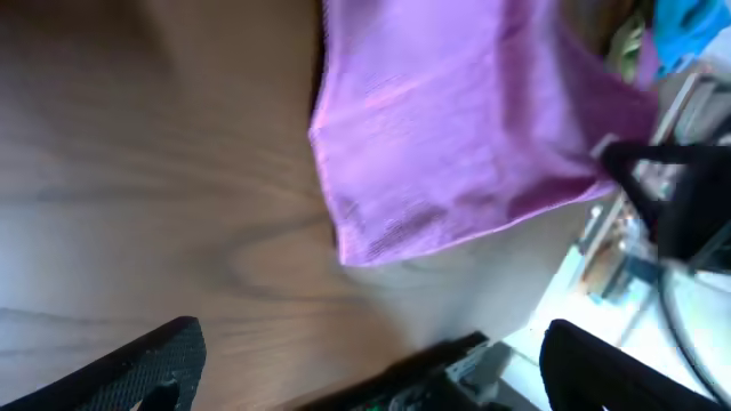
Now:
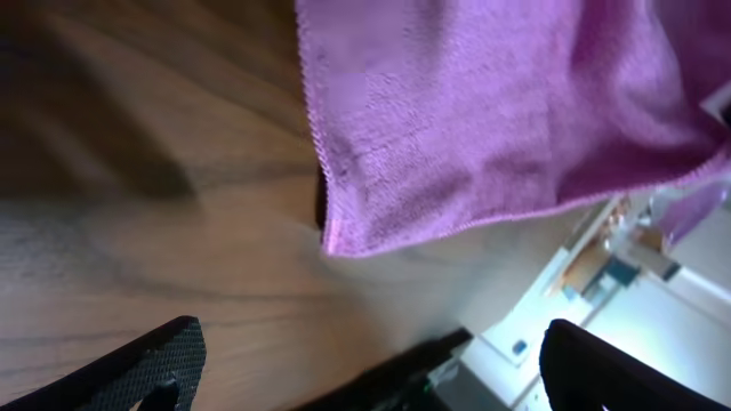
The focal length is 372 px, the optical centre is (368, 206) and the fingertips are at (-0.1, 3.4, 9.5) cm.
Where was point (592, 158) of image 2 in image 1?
[529, 187]
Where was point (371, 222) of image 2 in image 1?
[368, 243]
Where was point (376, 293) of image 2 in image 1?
[389, 297]
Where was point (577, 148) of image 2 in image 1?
[518, 182]
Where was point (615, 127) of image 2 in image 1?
[540, 165]
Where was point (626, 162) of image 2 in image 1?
[550, 188]
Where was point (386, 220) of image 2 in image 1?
[379, 243]
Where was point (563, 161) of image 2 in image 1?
[509, 191]
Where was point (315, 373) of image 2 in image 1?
[348, 362]
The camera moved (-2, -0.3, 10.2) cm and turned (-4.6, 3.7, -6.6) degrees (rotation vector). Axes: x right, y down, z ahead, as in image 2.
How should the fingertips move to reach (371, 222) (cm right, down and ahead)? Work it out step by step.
In image 1: (368, 243)
Lens distortion: small
Without the rotation = (368, 243) rotated by (4.6, -3.7, 6.6) degrees = (342, 211)
Disparity in x = 342 − 371 = -29 px
Pixels from centre = 342 − 368 = -26 px
Depth = (focal length × move right − pixels from centre × move ahead) ÷ disparity = (372 × (-2) − (-26) × 10.2) ÷ (-29) = (-744 − (-265.2)) ÷ (-29) = -478.8 ÷ (-29) = 16.5 cm
Right of the camera = (x − centre x) × depth ÷ focal length = (371 − 368) × 16.5 ÷ 372 = 0.1 cm
Down from the camera = (y − centre y) × depth ÷ focal length = (222 − 206) × 16.5 ÷ 372 = 0.7 cm
From the fingertips = (right, down, depth) − fingertips = (0.1, 0.7, 16.5) − (-0.1, 3.4, 9.5) = (0.2, -2.7, 7.0) cm
Is that point where the fingertips would close? no
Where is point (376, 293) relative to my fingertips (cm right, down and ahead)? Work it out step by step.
In image 1: (389, 297)
Lens distortion: small
Without the rotation = (389, 297) rotated by (4.6, -3.7, 6.6) degrees = (356, 266)
Disparity in y = 266 − 293 = -27 px
Pixels from centre = 266 − 206 = 60 px
Depth = (focal length × move down − pixels from centre × move ahead) ÷ disparity = (372 × (-0.3) − 60 × 10.2) ÷ (-27) = (-111.6 − 612) ÷ (-27) = -723.6 ÷ (-27) = 26.8 cm
Right of the camera = (x − centre x) × depth ÷ focal length = (376 − 368) × 26.8 ÷ 372 = 0.6 cm
Down from the camera = (y − centre y) × depth ÷ focal length = (293 − 206) × 26.8 ÷ 372 = 6.3 cm
From the fingertips = (right, down, depth) − fingertips = (0.6, 6.3, 26.8) − (-0.1, 3.4, 9.5) = (0.7, 2.9, 17.3) cm
Is that point where the fingertips would close? no
